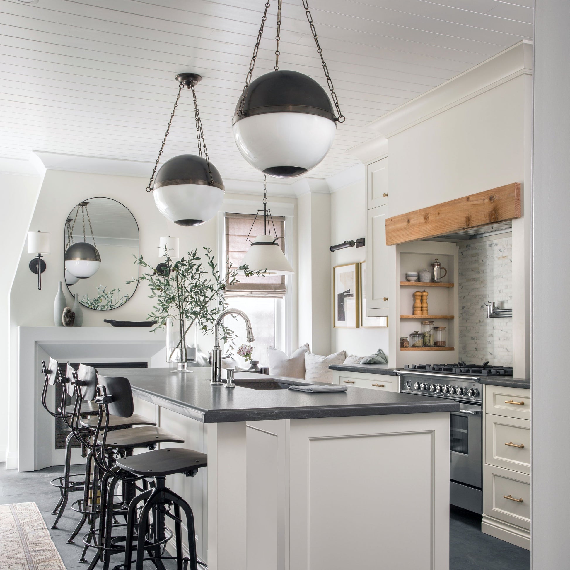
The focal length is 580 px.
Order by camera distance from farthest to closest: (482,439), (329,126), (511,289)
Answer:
(511,289) → (482,439) → (329,126)

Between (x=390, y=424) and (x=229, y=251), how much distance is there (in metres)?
4.70

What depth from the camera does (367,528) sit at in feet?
6.65

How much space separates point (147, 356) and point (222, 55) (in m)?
3.35

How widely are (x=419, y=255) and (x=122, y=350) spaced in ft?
9.91

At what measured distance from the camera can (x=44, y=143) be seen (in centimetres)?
516

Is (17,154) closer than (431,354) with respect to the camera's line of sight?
No

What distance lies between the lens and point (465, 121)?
3816mm

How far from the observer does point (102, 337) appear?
556 centimetres

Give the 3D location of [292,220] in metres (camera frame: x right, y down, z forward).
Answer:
(0.09, -0.78, 6.94)

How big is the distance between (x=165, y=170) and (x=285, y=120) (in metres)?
1.34

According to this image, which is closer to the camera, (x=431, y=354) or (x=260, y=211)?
(x=431, y=354)

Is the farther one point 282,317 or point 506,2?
point 282,317

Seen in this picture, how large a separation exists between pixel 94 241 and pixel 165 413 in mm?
2867

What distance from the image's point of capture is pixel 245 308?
6.79 m

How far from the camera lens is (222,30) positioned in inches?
124

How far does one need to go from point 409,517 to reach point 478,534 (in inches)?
62.5

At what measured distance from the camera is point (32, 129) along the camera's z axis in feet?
15.6

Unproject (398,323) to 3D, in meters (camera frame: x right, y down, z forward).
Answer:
(0.87, 0.30, 4.43)

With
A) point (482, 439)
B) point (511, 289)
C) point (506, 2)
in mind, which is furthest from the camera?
point (511, 289)

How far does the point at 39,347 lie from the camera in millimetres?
5383

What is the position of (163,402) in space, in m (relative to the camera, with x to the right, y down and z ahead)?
(-0.48, 0.47, 2.30)

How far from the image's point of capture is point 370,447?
2057mm
